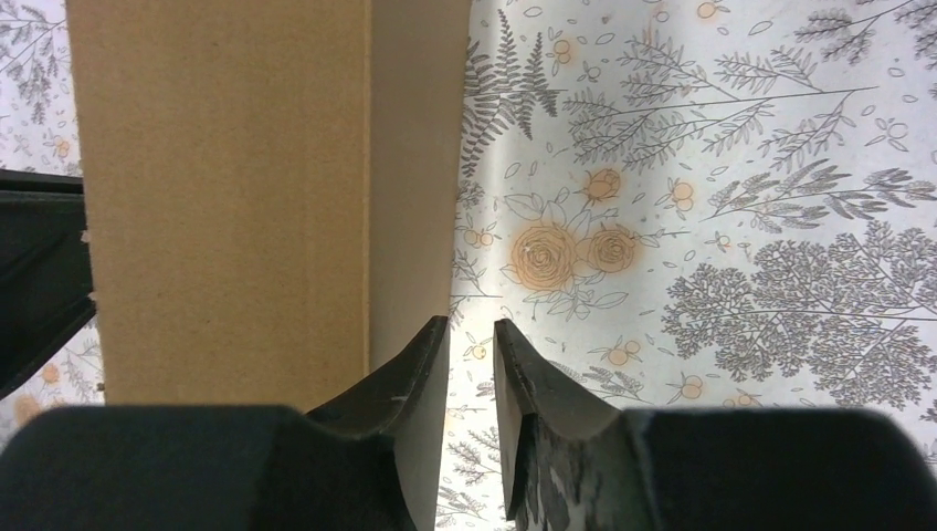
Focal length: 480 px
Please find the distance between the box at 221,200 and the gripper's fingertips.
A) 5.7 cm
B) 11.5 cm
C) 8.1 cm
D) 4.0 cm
C
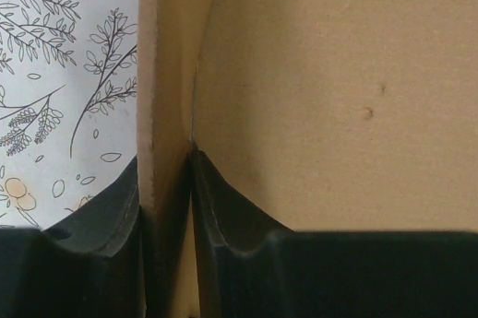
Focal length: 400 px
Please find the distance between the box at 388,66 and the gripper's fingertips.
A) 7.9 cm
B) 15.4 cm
A
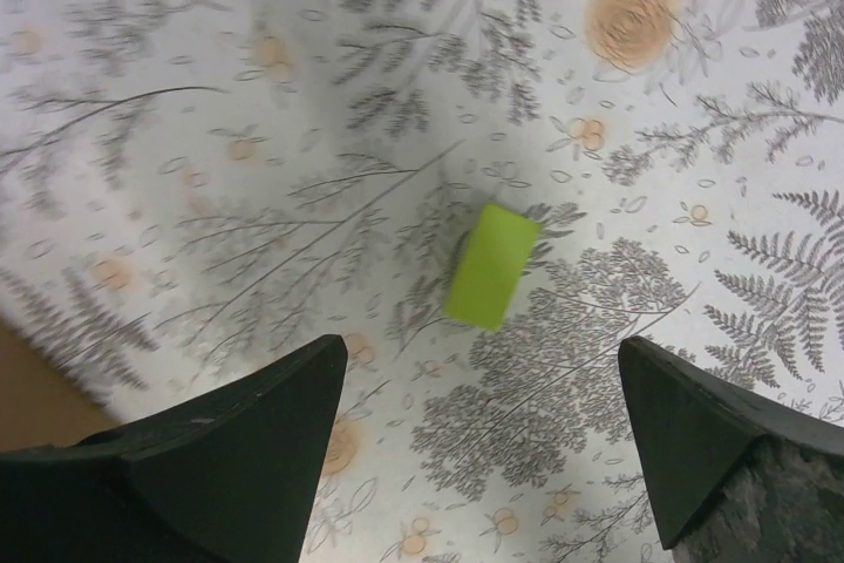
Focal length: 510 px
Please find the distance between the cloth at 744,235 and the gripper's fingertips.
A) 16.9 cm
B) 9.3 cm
A
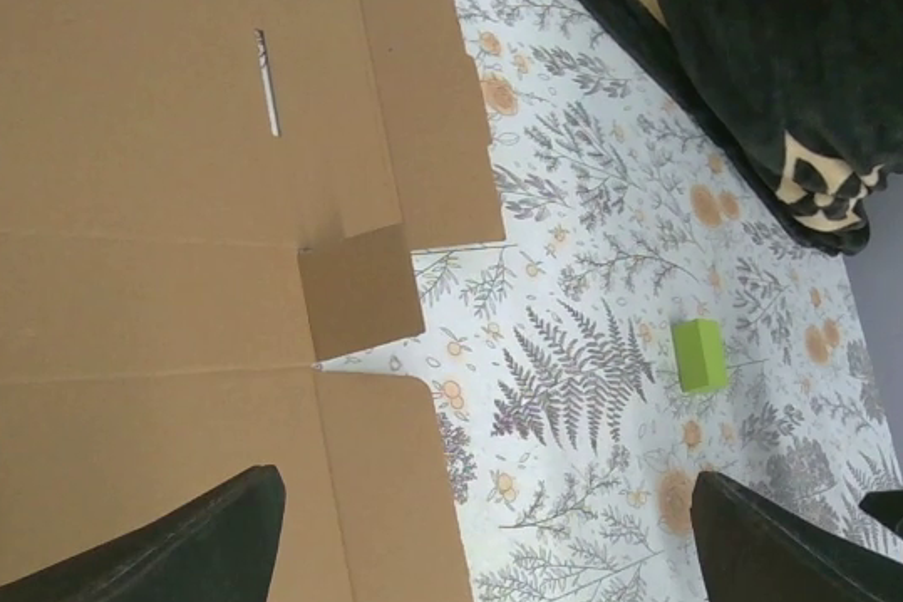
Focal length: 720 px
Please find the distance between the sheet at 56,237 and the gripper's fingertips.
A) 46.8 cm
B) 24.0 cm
B
